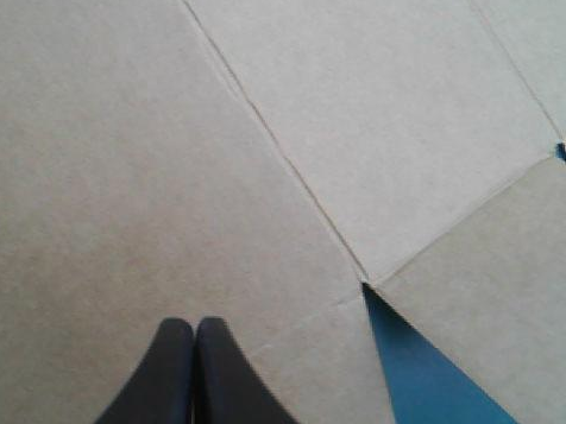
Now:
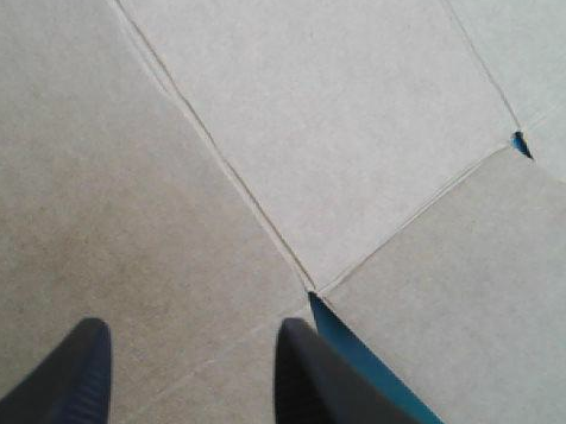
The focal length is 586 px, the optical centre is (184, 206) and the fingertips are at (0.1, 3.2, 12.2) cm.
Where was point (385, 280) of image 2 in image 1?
[436, 273]
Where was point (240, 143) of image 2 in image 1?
[300, 142]
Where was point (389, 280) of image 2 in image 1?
[439, 273]
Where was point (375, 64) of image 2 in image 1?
[423, 79]
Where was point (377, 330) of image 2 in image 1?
[428, 317]
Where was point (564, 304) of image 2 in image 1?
out of view
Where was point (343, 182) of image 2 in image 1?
[395, 182]
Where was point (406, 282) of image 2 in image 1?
[455, 274]
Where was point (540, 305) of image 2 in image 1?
out of view
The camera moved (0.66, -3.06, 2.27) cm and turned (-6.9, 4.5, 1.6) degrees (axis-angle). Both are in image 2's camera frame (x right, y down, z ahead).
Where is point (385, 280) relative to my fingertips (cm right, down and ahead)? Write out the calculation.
In image 1: (436, 273)
Lens distortion: small
With the camera's turn undone = (436, 273) rotated by (6.9, -4.5, -1.6) degrees = (383, 195)
Disparity in y = 195 - 280 = -85 px
Pixels from centre = 195 - 206 = -11 px
Depth = (focal length * move down - pixels from centre * move ahead) / disparity = (586 * (-3.06) - (-11) * 2.27) / (-85) = (-1793.16 - (-24.97)) / (-85) = -1768.19 / (-85) = 20.8 cm
Right of the camera = (x - centre x) * depth / focal length = (385 - 184) * 20.8 / 586 = 7.1 cm
Down from the camera = (y - centre y) * depth / focal length = (280 - 206) * 20.8 / 586 = 2.6 cm
Offset = (right, down, depth) - fingertips = (7.1, 2.6, 20.8) - (0.1, 3.2, 12.2) = (7.0, -0.6, 8.6) cm
Is that point where the fingertips would close? no
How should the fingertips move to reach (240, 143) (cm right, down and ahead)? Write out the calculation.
In image 1: (300, 142)
Lens distortion: small
With the camera's turn undone = (300, 142) rotated by (6.9, -4.5, -1.6) degrees = (252, 68)
Disparity in y = 68 - 143 = -75 px
Pixels from centre = 68 - 206 = -138 px
Depth = (focal length * move down - pixels from centre * move ahead) / disparity = (586 * (-3.06) - (-138) * 2.27) / (-75) = (-1793.16 - (-313.26)) / (-75) = -1479.9 / (-75) = 19.7 cm
Right of the camera = (x - centre x) * depth / focal length = (240 - 184) * 19.7 / 586 = 1.9 cm
Down from the camera = (y - centre y) * depth / focal length = (143 - 206) * 19.7 / 586 = -2.1 cm
Offset = (right, down, depth) - fingertips = (1.9, -2.1, 19.7) - (0.1, 3.2, 12.2) = (1.8, -5.3, 7.5) cm
Is that point where the fingertips would close? no
